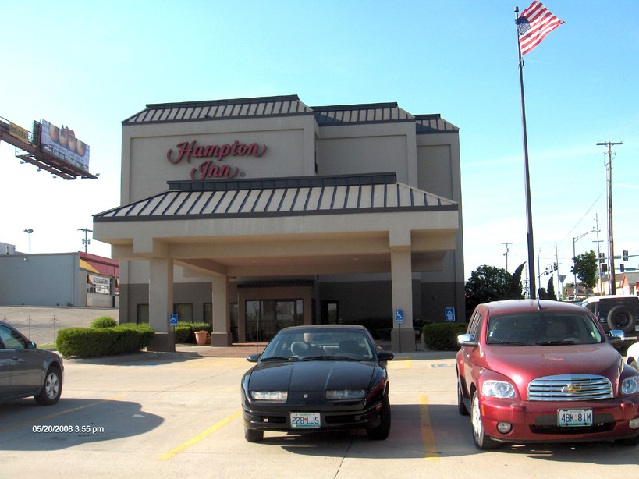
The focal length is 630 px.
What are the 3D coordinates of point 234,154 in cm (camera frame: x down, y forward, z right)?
(-462, 3466, -464)

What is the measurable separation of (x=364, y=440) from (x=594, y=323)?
11.0ft

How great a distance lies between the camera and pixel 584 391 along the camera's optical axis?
669 centimetres

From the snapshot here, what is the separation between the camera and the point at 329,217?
22641mm

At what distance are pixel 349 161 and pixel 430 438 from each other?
1130 inches

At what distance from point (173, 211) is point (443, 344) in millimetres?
11163

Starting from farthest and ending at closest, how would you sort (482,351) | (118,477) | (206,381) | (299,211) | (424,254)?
(424,254), (299,211), (206,381), (482,351), (118,477)

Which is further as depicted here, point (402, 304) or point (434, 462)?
point (402, 304)

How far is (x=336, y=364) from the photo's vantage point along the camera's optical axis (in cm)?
827

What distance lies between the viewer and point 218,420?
988cm

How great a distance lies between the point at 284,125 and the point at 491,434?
2885 cm

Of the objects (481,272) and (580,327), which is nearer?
(580,327)

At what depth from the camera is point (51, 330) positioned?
39312mm

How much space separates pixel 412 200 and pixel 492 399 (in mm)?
16683

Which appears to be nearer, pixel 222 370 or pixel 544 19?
pixel 222 370

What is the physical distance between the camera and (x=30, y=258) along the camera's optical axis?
183 feet

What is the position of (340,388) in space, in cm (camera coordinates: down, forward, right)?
(175, 747, 25)

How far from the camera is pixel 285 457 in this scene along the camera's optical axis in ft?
23.8

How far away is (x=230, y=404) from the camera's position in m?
11.4

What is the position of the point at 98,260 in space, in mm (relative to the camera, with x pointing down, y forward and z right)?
(2118, 65000, -22618)

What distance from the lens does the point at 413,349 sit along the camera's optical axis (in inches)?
903

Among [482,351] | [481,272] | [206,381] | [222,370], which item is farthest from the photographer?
[481,272]

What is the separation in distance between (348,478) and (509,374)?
2.11 m
